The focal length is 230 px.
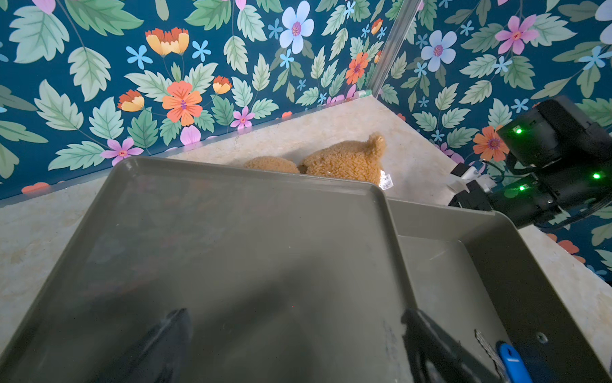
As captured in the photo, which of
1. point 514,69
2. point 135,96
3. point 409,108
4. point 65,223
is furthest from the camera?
point 409,108

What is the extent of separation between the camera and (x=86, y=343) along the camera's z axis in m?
0.11

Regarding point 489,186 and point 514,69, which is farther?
point 514,69

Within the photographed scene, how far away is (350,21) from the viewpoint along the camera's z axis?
1.809 ft

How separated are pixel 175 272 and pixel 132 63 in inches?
14.38

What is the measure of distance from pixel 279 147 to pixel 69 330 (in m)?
0.45

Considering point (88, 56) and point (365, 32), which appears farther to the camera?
point (365, 32)

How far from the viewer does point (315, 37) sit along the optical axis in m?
0.52

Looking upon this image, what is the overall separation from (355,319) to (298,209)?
0.08m

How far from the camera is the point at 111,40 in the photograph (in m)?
0.31

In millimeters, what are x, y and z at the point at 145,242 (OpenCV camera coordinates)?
(-99, 30, 138)

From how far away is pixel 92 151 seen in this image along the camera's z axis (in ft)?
1.26

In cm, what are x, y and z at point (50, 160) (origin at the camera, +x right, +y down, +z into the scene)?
(-41.4, -4.7, 35.5)

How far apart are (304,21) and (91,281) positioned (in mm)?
535

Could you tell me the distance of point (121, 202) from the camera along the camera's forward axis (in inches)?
5.62

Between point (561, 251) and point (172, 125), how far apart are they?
0.88 metres

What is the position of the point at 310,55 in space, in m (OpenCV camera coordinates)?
(0.009, -0.303, 0.540)

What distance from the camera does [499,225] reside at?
0.959ft

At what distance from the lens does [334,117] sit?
634 millimetres

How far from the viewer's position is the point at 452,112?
0.64 m

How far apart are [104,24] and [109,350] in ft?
1.26

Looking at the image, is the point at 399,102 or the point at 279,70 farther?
the point at 399,102

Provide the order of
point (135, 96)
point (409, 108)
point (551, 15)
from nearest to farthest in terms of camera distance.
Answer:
1. point (135, 96)
2. point (551, 15)
3. point (409, 108)
